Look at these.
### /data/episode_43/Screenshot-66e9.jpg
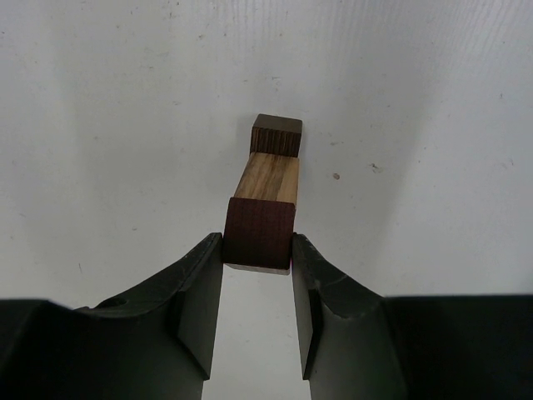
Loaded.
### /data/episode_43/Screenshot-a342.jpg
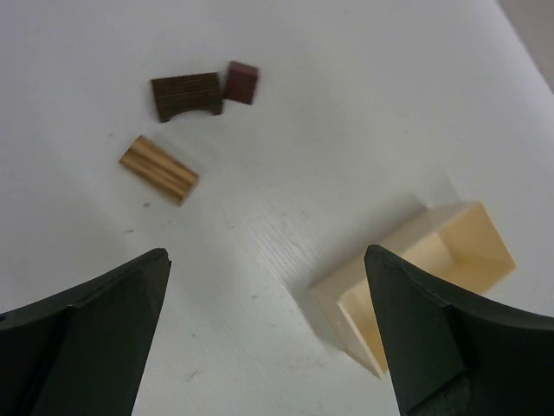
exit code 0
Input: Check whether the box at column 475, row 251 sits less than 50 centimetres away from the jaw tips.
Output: yes
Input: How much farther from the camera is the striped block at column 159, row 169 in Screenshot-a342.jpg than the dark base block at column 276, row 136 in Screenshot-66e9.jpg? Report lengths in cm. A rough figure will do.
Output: 9 centimetres
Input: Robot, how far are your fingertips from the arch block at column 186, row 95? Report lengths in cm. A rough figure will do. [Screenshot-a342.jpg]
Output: 20 centimetres
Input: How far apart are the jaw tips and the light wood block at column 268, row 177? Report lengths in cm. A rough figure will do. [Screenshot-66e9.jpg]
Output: 4 centimetres
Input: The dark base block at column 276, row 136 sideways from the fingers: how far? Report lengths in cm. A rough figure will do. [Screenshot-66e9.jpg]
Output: 1 centimetre right
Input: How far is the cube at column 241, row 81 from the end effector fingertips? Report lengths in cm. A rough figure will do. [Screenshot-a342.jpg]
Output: 22 centimetres
